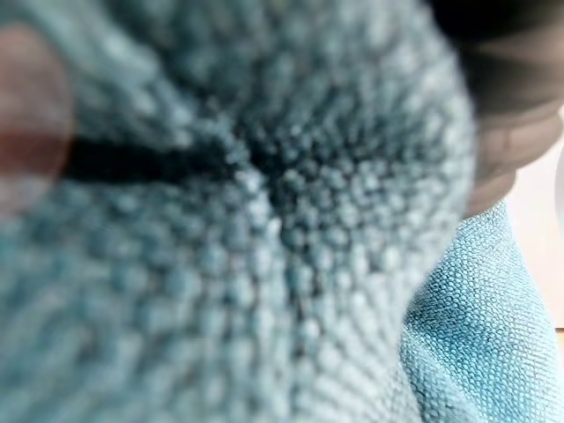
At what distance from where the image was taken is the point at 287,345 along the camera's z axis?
0.062 metres

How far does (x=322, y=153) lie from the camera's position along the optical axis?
0.074 meters

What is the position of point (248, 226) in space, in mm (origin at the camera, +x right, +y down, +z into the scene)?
(-10, 0, 66)

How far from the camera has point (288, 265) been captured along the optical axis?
69 mm

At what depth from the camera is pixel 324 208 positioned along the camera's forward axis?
7.2 cm

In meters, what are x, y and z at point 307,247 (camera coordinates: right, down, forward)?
(0.005, 0.005, 0.069)

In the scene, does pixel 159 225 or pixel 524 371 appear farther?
pixel 524 371

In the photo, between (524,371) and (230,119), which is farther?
(524,371)

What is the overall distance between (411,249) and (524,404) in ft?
0.182

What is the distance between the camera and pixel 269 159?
0.245 feet

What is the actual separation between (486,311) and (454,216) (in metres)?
0.035

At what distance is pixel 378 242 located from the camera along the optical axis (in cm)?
7.1

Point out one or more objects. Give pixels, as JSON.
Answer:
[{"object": "teal weave", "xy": [221, 221]}]

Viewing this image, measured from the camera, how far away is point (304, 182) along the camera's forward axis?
0.249 feet

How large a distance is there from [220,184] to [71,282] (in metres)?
0.032

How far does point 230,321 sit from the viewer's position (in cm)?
6.1

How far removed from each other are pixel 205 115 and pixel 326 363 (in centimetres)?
5.8
